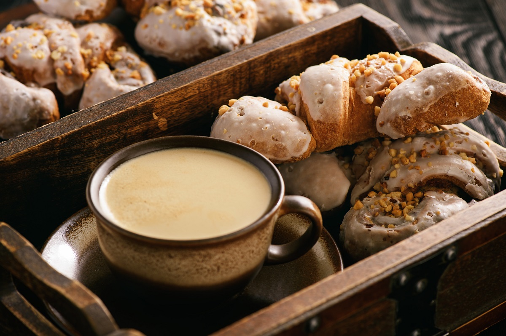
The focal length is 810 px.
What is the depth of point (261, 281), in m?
0.43
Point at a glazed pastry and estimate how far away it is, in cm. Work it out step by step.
Location: (432, 166)
Endpoints: (360, 176), (496, 161)
Apparent size = √((496 - 360)² + (176 - 161)²) = 137 px
Physical size ≈ 7.9 cm
Depth = focal length · physical size / apparent size = 810 · 7.9 / 137 = 46.7 cm
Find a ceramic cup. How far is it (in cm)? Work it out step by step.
Location: (201, 255)
Endpoints: (98, 237), (321, 230)
Apparent size = √((321 - 98)² + (237 - 230)²) = 223 px
Physical size ≈ 10.5 cm
Depth = focal length · physical size / apparent size = 810 · 10.5 / 223 = 38.1 cm
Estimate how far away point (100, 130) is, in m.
0.47
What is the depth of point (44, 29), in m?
0.57
